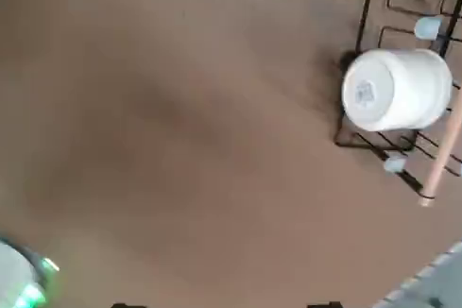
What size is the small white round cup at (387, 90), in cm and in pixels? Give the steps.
Physical span ~ 12.1 cm
Edge pixels: (341, 90), (452, 90)
Apparent span = 452 - 341 = 111 px
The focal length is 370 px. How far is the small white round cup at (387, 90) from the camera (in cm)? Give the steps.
Distance from the camera = focal length * physical span / apparent span = 370 * 12.1 / 111 = 40.3 cm
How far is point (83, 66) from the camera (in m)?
0.489
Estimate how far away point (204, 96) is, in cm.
52.5
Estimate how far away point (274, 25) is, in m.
0.486
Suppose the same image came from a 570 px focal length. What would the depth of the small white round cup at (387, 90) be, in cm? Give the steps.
Distance from the camera = focal length * physical span / apparent span = 570 * 12.1 / 111 = 62.1 cm
